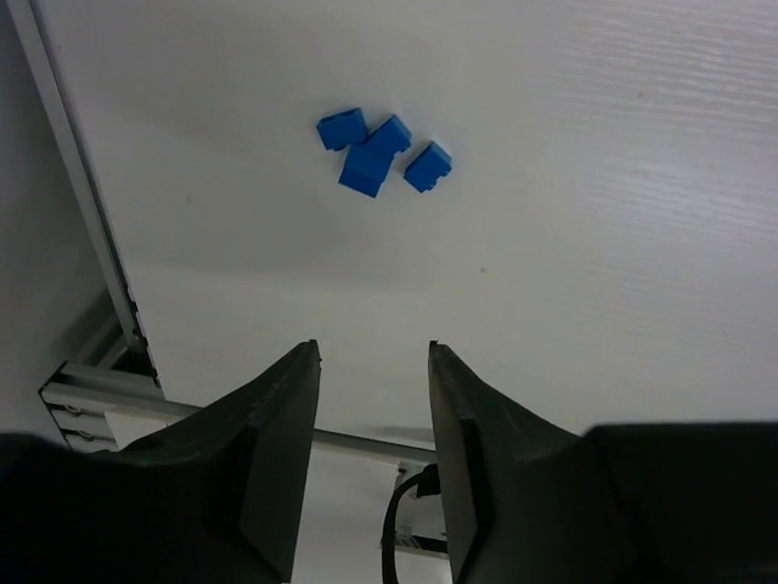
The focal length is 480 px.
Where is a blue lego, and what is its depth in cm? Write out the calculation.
Location: (344, 128)
Endpoints: (321, 137), (364, 123)
Size in pixels = sqrt((364 - 321)**2 + (137 - 123)**2) = 45 px
Physical size ~ 1.7 cm
Depth = focal length * physical size / size in pixels = 480 * 1.7 / 45 = 18.1 cm
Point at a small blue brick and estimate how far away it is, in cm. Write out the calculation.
Location: (390, 140)
Endpoints: (377, 151), (405, 126)
Size in pixels = sqrt((405 - 377)**2 + (151 - 126)**2) = 38 px
Physical size ~ 1.3 cm
Depth = focal length * physical size / size in pixels = 480 * 1.3 / 38 = 16.4 cm
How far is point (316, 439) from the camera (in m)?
0.303
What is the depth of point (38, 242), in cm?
26.8
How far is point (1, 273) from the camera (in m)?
0.261
